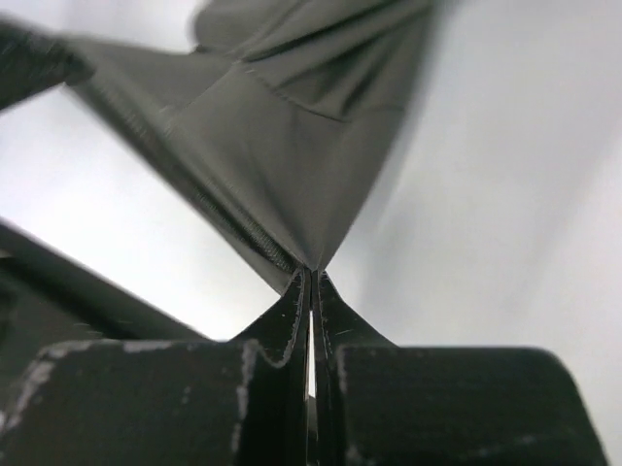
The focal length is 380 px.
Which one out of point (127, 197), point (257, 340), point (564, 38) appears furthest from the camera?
point (127, 197)

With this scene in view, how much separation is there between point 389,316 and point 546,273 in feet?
0.285

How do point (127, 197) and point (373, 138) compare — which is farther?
point (127, 197)

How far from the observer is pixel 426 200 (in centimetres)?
21.3

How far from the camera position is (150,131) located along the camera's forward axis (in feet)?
0.651

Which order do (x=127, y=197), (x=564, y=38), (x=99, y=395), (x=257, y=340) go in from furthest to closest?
(x=127, y=197) > (x=564, y=38) > (x=257, y=340) > (x=99, y=395)

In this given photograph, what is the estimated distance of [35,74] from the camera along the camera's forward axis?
177mm

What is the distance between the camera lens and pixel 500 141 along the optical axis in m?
0.197

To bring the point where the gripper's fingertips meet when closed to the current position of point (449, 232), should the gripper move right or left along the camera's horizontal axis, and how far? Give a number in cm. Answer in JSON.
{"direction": "right", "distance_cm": 7.8}

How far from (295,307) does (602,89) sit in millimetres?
186

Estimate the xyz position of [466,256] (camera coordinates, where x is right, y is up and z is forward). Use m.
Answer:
(0.086, -0.014, 0.208)

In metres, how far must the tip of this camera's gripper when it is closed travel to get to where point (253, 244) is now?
0.042

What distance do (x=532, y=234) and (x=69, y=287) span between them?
0.330 m

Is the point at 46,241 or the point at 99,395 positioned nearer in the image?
the point at 99,395

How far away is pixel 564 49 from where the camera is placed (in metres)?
0.184

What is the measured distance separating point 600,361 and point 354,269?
0.136 m

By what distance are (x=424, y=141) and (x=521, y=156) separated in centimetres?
5.0

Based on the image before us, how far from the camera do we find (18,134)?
1.020ft

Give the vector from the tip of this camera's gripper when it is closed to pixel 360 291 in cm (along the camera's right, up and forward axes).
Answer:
(3.1, -1.9, 8.1)

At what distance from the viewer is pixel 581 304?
0.628 ft

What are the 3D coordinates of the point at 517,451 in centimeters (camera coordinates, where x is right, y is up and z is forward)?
(1.6, -1.7, 2.8)

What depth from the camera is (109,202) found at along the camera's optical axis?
287mm

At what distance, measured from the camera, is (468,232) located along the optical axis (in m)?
0.207

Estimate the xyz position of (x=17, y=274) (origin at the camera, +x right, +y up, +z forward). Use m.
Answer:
(-0.248, -0.036, 0.320)

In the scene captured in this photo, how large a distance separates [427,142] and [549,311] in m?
0.111

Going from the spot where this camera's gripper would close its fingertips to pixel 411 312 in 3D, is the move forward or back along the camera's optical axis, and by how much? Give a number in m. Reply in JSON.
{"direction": "forward", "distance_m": 0.072}

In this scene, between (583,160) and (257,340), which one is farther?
(583,160)
